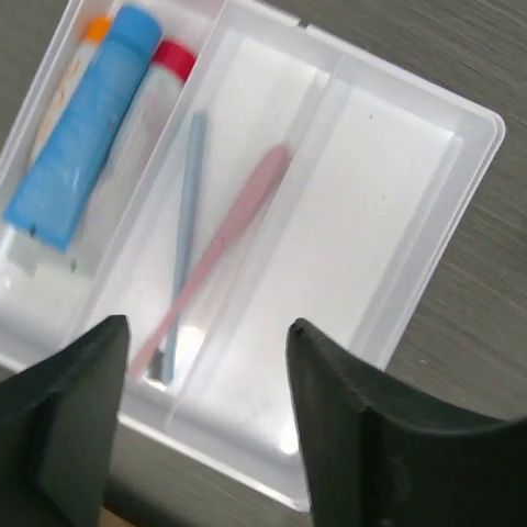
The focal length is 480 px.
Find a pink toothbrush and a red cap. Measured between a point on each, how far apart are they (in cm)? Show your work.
Pink toothbrush: at (266, 176), depth ≈ 32.1 cm
Red cap: at (176, 57), depth ≈ 29.4 cm
Gap across the image ≈ 9.0 cm
Depth gap = 32.1 - 29.4 = 2.7 cm
Total distance = √(gap across the image² + depth gap²) = √(9.0² + 2.7²) = 9.4 cm
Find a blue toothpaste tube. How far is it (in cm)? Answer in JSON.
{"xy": [43, 213], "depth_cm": 28.6}
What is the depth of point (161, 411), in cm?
32.9
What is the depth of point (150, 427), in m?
0.296
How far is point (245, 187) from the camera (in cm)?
32.3
